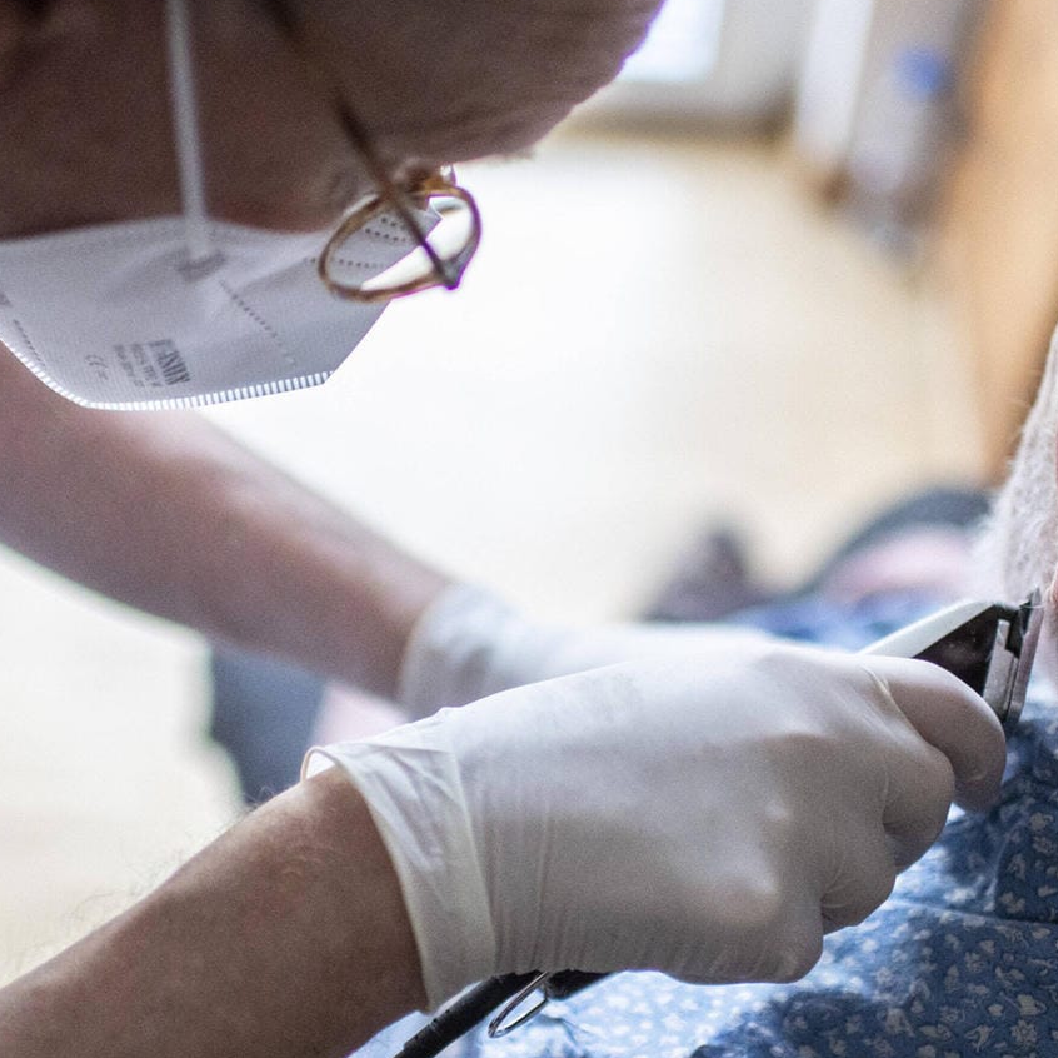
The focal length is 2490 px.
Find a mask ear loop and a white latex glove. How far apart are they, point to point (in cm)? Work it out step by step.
Mask ear loop: pixel (188, 125), depth ≈ 54.3 cm
White latex glove: pixel (670, 809), depth ≈ 58.7 cm
Difference across the image ≈ 18.7 cm
Depth difference = 58.7 - 54.3 = 4.4 cm
Total distance = sqrt(difference across the image^2 + depth difference^2) = sqrt(18.7^2 + 4.4^2) = 19.2 cm
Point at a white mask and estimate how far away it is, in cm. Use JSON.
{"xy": [156, 284], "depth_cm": 58.6}
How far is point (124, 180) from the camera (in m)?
0.557
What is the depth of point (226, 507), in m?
0.774
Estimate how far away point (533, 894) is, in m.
0.575
